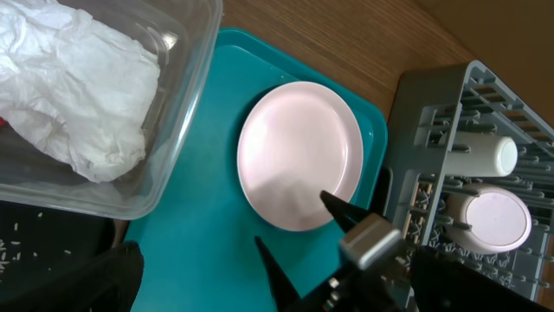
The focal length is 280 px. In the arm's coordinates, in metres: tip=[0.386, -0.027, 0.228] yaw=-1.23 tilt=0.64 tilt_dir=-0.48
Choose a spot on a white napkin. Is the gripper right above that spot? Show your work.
White napkin: pixel (80, 72)
Spot straight below the gripper: (172, 179)
Gap right in the image ~ -0.078 m
Gap up in the image ~ 0.097 m
Image right, in the arm's axes = (cos(yaw), sin(yaw)) = (cos(-1.23), sin(-1.23)) = (0.334, -0.942)
Image up, in the arm's axes = (-sin(yaw), cos(yaw)) = (0.942, 0.334)
Move = gap right * image right + gap up * image up = -0.078 * (0.334, -0.942) + 0.097 * (0.942, 0.334) = (0.065, 0.106) m
New position = tip + move = (0.386, -0.027) + (0.065, 0.106) = (0.451, 0.079) m
Distance to move = sqrt(0.065**2 + 0.106**2) = 0.124 m
Lined up (within 0.02 m)? 0.124 >= 0.02, so no
